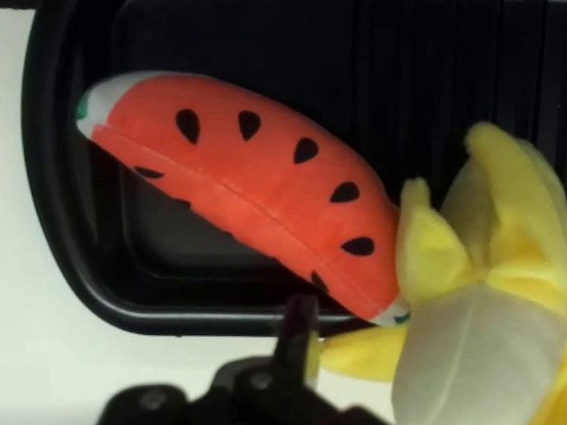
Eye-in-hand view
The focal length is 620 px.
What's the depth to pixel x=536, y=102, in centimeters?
I'd say 24.7 cm.
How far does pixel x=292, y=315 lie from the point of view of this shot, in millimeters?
The camera is 141 mm from pixel x=292, y=315.
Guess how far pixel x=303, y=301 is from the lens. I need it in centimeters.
Maybe 14.9 cm.
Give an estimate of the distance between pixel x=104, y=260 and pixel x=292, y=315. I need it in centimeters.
Around 14.7 cm.
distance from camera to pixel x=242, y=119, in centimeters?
Its depth is about 22.3 cm.
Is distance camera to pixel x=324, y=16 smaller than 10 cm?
no
